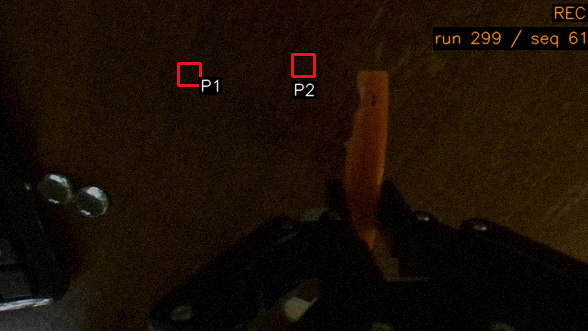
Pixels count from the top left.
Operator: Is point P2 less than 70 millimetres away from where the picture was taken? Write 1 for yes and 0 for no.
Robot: 0
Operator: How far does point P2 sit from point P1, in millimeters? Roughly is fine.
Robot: around 59 millimetres
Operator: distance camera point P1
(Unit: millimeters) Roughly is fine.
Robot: around 173 millimetres
